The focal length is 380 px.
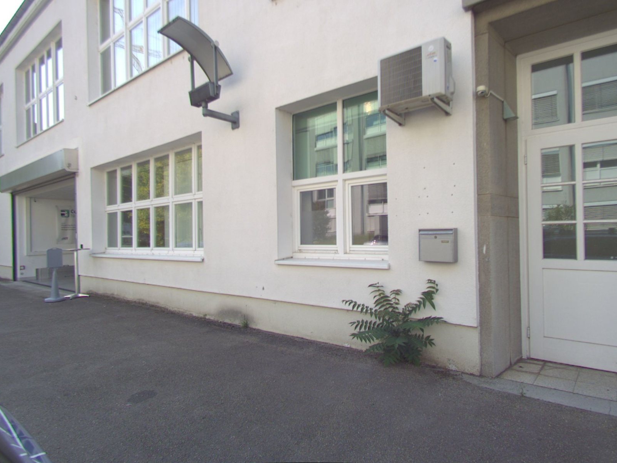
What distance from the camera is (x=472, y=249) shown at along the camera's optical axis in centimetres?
365

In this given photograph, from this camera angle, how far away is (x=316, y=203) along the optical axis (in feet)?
19.5

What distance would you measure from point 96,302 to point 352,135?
6.90m

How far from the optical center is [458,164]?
12.2 ft

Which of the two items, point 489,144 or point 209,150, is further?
point 209,150

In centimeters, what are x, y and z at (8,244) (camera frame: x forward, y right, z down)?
(1456, -1128, 46)

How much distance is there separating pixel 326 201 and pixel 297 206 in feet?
5.80

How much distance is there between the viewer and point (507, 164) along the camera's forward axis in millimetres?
3779

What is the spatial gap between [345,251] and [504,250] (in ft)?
6.36

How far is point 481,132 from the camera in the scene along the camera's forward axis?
366 cm

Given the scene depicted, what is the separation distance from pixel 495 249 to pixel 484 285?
340 mm

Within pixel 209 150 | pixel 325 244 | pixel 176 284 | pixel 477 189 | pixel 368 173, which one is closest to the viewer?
pixel 477 189

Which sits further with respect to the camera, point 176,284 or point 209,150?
point 176,284

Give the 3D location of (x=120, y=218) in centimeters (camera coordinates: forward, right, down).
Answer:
(925, -451, -31)

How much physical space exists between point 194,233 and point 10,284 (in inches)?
414

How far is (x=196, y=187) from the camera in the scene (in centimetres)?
717

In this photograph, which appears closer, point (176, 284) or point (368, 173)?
point (368, 173)

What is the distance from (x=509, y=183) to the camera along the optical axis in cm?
383

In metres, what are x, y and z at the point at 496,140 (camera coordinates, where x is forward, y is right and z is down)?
(3.58, 1.76, -0.83)

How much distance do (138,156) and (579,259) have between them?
8.06 metres

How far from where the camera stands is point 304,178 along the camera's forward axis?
5.67 m

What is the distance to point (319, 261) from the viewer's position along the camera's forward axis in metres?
5.14

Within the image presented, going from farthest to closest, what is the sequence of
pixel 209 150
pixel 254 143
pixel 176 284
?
1. pixel 176 284
2. pixel 209 150
3. pixel 254 143
